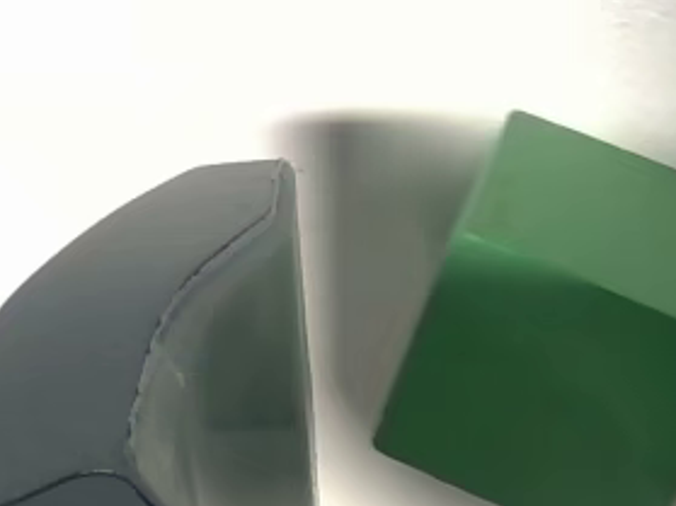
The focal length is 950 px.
Q: Relative to the camera, is the spot at (134, 383) nearer than the spot at (485, 432)?
A: Yes
Q: what is distance of the green cube near (582, 332) to the camera
Reply in plain English.
A: The camera is 4.3 inches from the green cube near (582, 332).
Q: what is distance of the spot at (321, 243) to the camera
Reply in plain English.
A: It's roughly 6.8 inches from the lens.
Q: From this vantage point, how far off is the spot at (66, 470)? Reply in plain English.
A: I'd estimate 2.9 inches.
Q: If you stretched a string from the spot at (485, 432) straight to the spot at (321, 243), how long would it be? Reply in plain English.
A: Close to 2.5 inches.
Q: Give me the range from the camera to the spot at (643, 76). Reply in plain English.
A: Estimated at 5.5 inches.
Q: Can you tell how far the spot at (250, 25) is from the camera? Reply in plain English.
A: It's 6.1 inches away.
Q: Distance, the green cube near (582, 332) to the spot at (66, 470)? Reply in plain English.
A: About 2.4 inches, straight-line.
